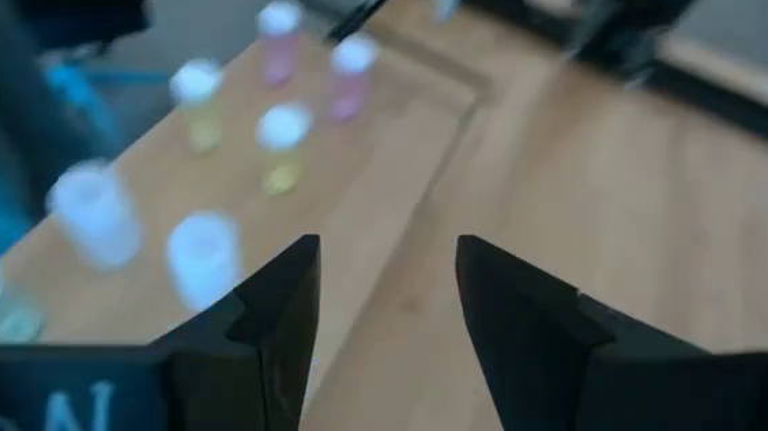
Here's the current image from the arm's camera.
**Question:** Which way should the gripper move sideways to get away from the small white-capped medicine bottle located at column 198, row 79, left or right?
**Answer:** Right

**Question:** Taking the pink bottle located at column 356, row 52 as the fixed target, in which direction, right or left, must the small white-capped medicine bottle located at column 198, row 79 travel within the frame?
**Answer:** Right

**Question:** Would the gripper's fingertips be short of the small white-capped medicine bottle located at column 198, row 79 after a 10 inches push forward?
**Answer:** No

